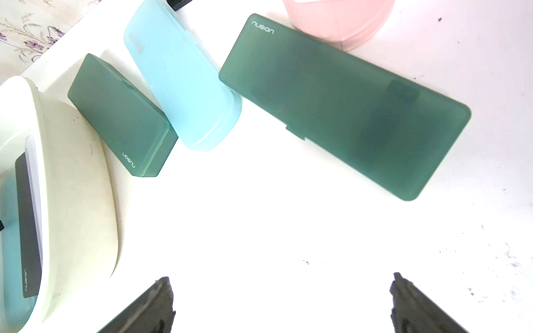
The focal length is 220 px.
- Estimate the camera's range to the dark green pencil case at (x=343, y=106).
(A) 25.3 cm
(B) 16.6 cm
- B
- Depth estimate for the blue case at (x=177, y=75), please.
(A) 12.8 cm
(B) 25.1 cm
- B
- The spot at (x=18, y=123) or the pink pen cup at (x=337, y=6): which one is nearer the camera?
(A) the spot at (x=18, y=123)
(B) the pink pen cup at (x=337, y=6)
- B
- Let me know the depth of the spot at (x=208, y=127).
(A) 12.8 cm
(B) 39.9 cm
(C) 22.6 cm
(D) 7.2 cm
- C
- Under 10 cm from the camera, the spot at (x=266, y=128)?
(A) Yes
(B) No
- B
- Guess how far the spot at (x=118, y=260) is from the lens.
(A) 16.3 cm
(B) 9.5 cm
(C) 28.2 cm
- C
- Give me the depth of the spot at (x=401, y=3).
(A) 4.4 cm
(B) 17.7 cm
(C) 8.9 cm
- B
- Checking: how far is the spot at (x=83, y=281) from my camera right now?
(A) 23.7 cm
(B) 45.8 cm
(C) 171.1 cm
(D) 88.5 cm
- A
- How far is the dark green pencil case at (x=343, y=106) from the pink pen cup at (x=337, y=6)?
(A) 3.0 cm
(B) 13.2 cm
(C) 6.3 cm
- C
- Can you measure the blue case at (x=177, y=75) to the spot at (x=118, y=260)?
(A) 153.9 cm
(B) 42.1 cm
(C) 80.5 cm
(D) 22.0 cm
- D
